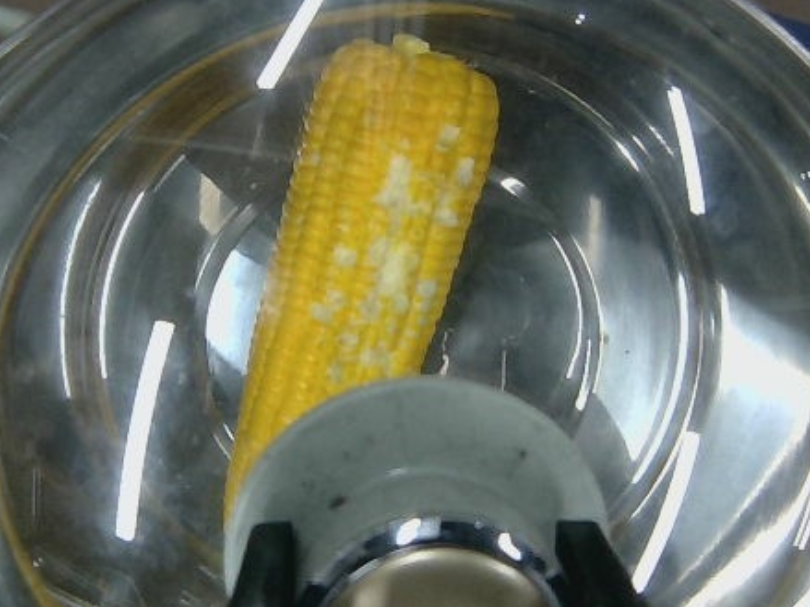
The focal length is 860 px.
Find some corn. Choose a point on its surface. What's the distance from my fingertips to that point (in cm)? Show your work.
Where the fingertips would meet: pixel (423, 569), depth ≈ 16.0 cm
Corn: pixel (399, 135), depth ≈ 22.1 cm
Forward = object depth − fingertip depth = 22.1 − 16.0 = 6.1 cm
Right of the fingertips ≈ -0.2 cm
Down from the fingertips ≈ -9.0 cm
Total distance = √(forward² + right² + down²) = √(6.1² + (-0.2)² + (-9.0)²) = 10.9 cm
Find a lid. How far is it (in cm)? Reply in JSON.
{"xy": [694, 277], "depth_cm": 25.0}
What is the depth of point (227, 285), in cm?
27.9
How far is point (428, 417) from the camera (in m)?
0.148
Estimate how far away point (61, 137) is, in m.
0.191
